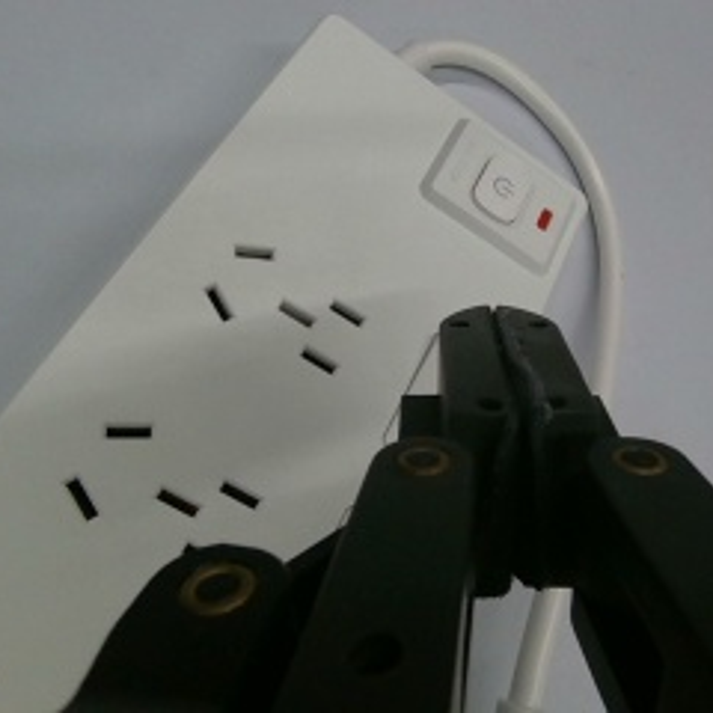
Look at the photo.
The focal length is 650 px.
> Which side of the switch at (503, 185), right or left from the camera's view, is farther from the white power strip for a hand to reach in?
right
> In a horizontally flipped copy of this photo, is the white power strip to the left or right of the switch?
right
